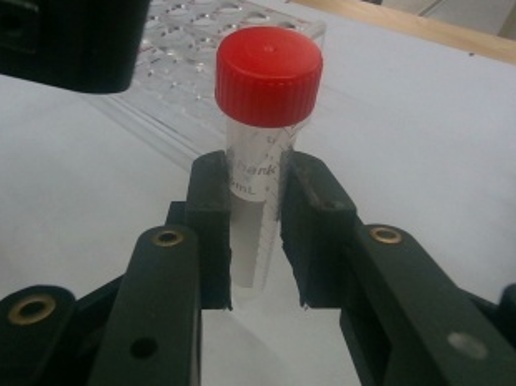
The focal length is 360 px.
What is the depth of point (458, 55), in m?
0.33
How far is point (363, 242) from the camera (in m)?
0.07
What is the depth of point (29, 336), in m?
0.05
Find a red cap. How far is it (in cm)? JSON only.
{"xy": [270, 59], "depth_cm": 6.0}
